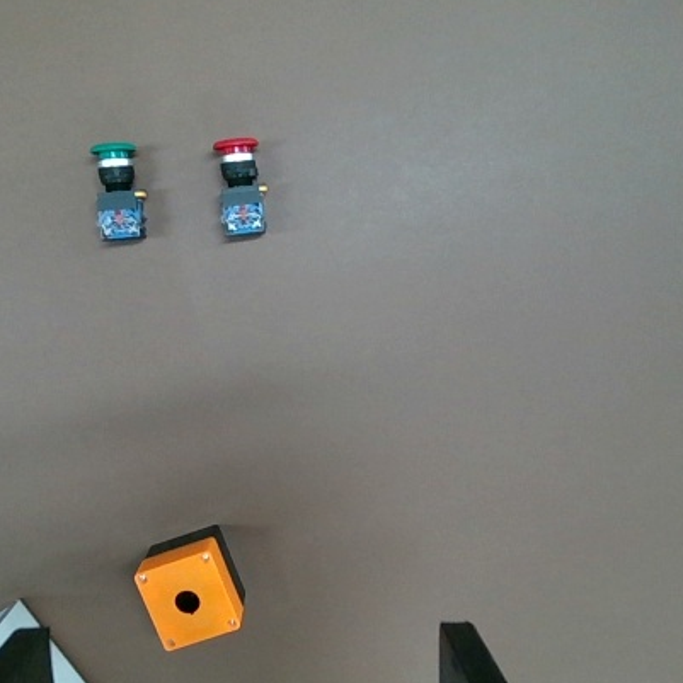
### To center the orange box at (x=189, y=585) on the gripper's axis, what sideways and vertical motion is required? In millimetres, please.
74mm to the left and 154mm down.

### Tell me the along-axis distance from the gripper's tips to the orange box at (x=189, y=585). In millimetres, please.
402mm.

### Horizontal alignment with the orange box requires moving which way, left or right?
Left.

